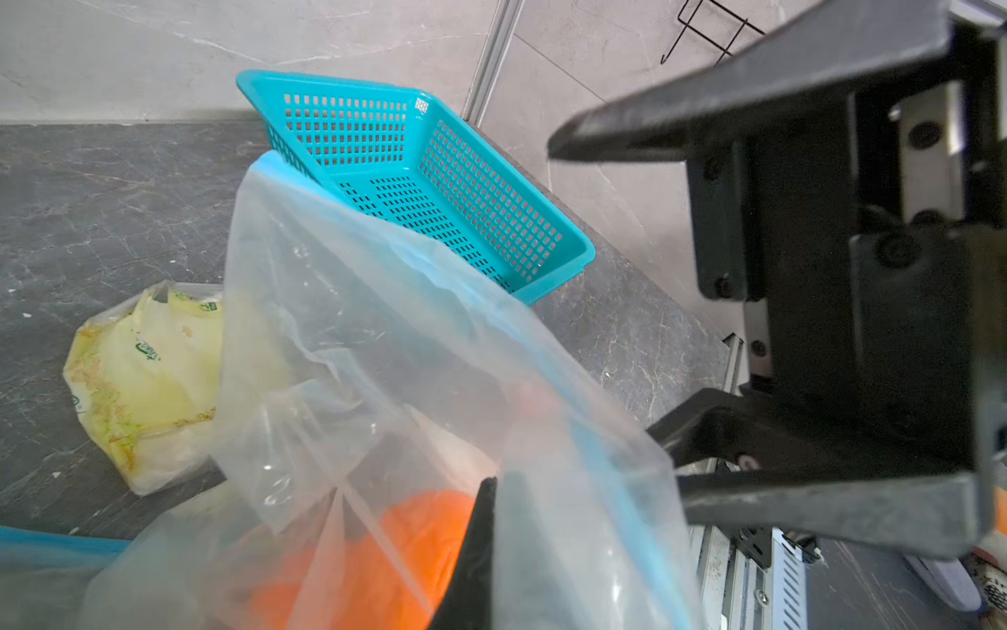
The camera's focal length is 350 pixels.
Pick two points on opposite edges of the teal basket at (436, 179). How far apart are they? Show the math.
Actual span ≈ 41.0 cm
Edges: (247, 71), (591, 261)
Apparent span = √((591 − 247)² + (261 − 71)²) = 393 px
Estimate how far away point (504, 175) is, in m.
0.488
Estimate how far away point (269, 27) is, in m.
0.454
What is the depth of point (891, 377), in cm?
8.4
